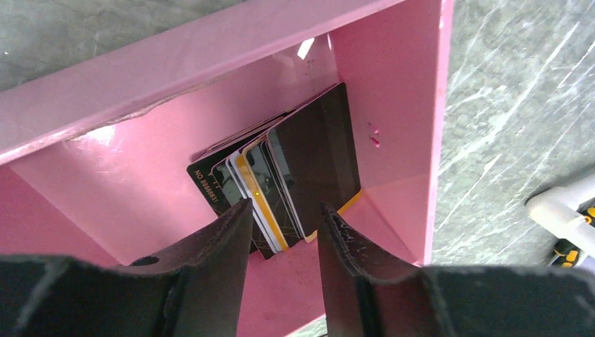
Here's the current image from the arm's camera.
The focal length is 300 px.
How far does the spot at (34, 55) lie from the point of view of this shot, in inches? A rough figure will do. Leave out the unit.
5
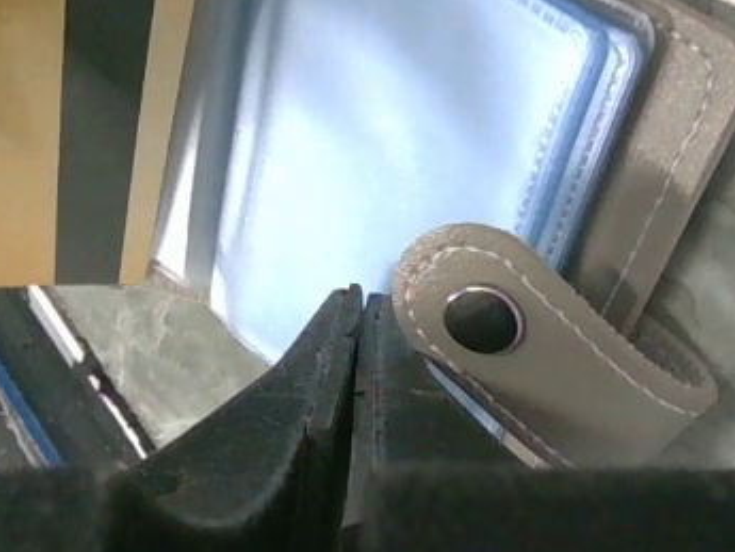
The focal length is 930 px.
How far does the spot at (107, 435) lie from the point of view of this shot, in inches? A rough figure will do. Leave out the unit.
11
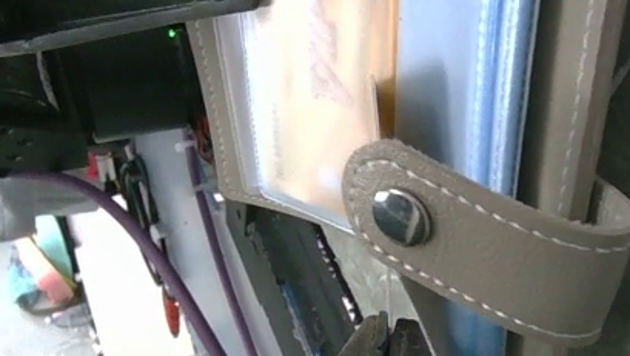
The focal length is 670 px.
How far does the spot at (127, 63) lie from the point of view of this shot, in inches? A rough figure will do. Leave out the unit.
14
